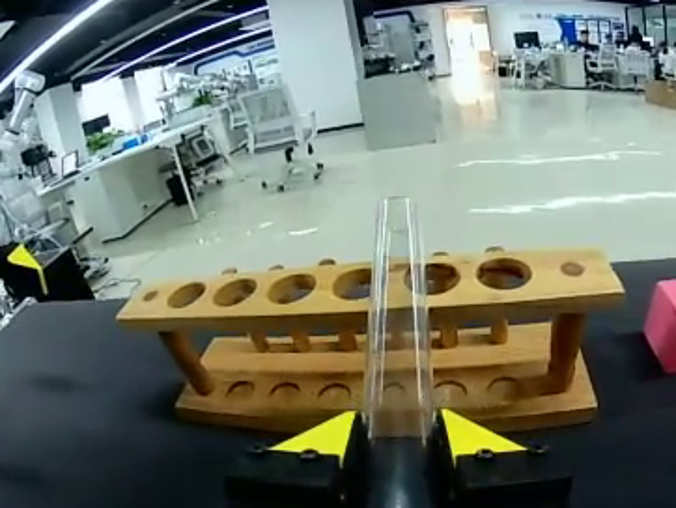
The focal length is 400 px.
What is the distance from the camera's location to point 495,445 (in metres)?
0.079

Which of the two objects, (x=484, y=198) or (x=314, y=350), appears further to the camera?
(x=484, y=198)

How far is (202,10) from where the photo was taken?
4914mm

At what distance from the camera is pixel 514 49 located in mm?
5129

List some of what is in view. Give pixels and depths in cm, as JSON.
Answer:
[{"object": "wooden rack", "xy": [267, 292], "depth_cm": 17.3}, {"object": "test tube", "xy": [393, 327], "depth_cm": 12.7}]

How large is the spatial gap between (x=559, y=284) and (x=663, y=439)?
108mm

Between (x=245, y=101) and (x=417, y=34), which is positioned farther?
(x=417, y=34)

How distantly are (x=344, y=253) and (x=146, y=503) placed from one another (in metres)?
1.931

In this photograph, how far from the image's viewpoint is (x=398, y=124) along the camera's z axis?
142.57 inches

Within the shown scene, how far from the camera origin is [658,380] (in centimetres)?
15.6

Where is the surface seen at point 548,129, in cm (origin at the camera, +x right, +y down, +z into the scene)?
(201.9, -126.8, 336.4)

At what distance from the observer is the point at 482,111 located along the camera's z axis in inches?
170.82

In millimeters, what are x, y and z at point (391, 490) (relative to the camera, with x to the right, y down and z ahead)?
(11, 60, 86)

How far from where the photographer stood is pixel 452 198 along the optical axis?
2.446 meters

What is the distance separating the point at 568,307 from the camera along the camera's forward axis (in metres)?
0.126

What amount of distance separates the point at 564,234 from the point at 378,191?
1.362 metres

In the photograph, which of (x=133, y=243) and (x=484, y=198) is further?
(x=133, y=243)

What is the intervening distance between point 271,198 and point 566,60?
5.003 meters
